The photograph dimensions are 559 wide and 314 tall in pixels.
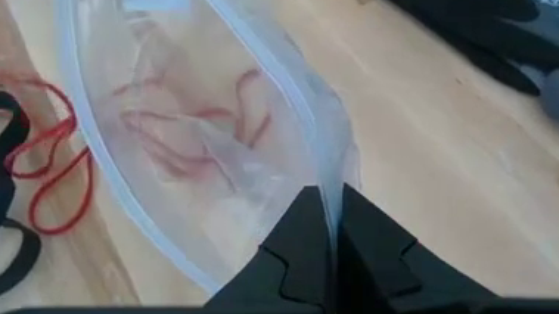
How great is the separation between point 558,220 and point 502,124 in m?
0.058

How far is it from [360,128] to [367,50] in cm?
5.8

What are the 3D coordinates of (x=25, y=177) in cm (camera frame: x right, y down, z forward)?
(-15.2, 1.2, 28.7)

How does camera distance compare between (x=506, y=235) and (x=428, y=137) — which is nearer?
(x=506, y=235)

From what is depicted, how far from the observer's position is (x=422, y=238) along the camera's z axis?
9.55 inches

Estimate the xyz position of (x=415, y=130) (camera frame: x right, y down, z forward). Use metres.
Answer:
(0.076, -0.015, 0.270)

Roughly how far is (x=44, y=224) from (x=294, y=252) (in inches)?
9.54

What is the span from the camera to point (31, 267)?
0.851 ft

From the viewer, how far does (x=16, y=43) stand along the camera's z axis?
1.124ft

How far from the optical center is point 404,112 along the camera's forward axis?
276 mm

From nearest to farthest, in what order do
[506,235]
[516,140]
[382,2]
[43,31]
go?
[506,235] < [516,140] < [382,2] < [43,31]

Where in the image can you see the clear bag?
(179, 81)

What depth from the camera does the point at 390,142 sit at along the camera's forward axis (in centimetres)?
26.8

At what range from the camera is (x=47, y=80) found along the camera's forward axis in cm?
32.2

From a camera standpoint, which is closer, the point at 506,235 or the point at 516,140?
the point at 506,235

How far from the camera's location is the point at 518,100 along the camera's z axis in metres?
0.270

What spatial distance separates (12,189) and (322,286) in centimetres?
25.6

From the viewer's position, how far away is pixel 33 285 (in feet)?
0.841
